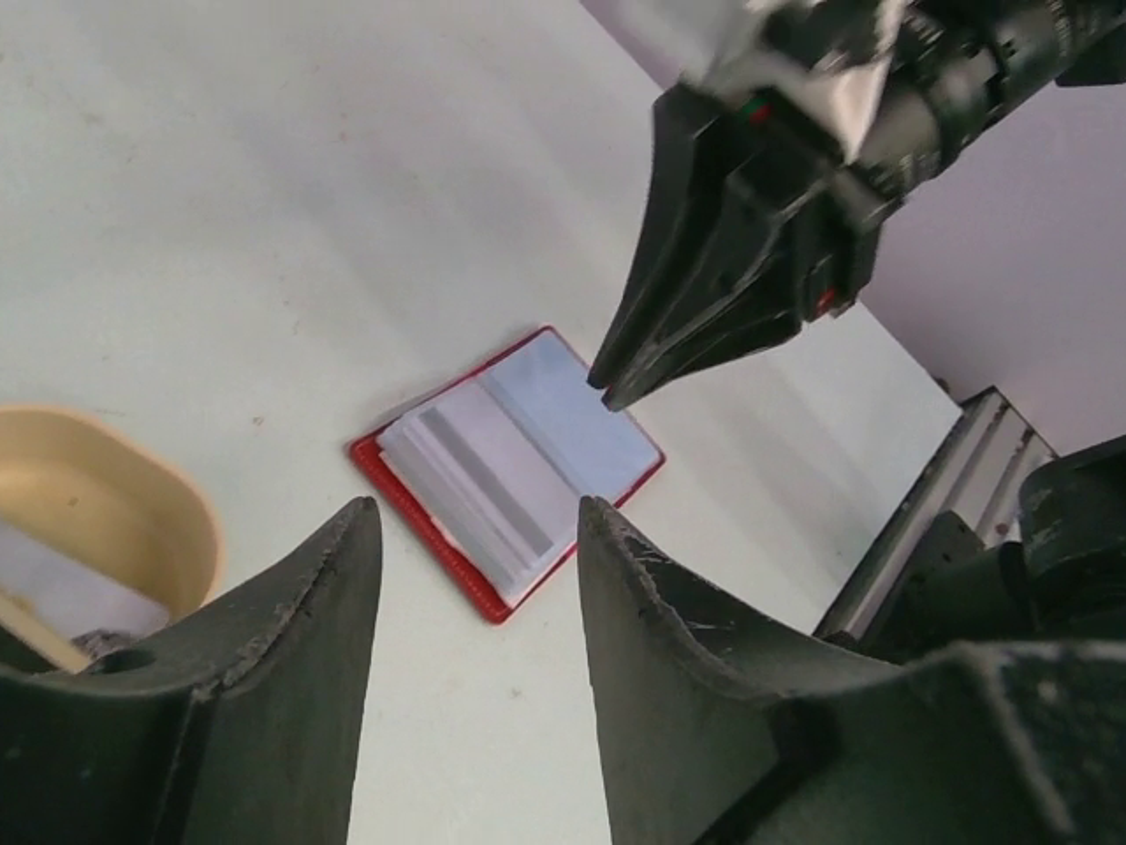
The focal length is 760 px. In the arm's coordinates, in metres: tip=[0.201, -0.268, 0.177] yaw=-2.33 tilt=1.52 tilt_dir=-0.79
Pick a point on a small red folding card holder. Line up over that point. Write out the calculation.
Small red folding card holder: pixel (365, 453)
Where the gripper would land: (279, 724)
Error right in the picture ~ 0.018 m
Error up in the picture ~ 0.118 m
Picture right, in the arm's axes = (cos(yaw), sin(yaw)) = (cos(-2.33), sin(-2.33)) = (-0.688, -0.725)
Picture up, in the arm's axes = (-sin(yaw), cos(yaw)) = (0.725, -0.688)
Move = error right * picture right + error up * picture up = 0.018 * (-0.688, -0.725) + 0.118 * (0.725, -0.688) = (0.073, -0.094) m
New position = tip + move = (0.201, -0.268) + (0.073, -0.094) = (0.274, -0.362) m
Length of the move = sqrt(0.073**2 + (-0.094)**2) = 0.119 m
Lined up already (within 0.02 m)? 0.119 >= 0.02, so no
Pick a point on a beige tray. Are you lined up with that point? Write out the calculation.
Beige tray: pixel (29, 458)
Where the gripper would land: (279, 724)
Error right in the picture ~ -0.106 m
Error up in the picture ~ 0.075 m
Picture right, in the arm's axes = (cos(yaw), sin(yaw)) = (cos(-2.33), sin(-2.33)) = (-0.688, -0.725)
Picture up, in the arm's axes = (-sin(yaw), cos(yaw)) = (0.725, -0.688)
Move = error right * picture right + error up * picture up = -0.106 * (-0.688, -0.725) + 0.075 * (0.725, -0.688) = (0.127, 0.025) m
New position = tip + move = (0.201, -0.268) + (0.127, 0.025) = (0.328, -0.243) m
Length of the move = sqrt(0.127**2 + 0.025**2) = 0.129 m
Lined up (within 0.02 m)? 0.129 >= 0.02, so no
